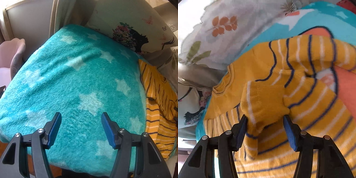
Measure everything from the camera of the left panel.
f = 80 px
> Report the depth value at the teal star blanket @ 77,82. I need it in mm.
roughly 196mm
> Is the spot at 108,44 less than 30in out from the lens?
yes
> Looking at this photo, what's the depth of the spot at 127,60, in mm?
roughly 298mm
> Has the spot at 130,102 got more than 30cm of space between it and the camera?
no
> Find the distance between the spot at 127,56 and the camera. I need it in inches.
roughly 12.3in
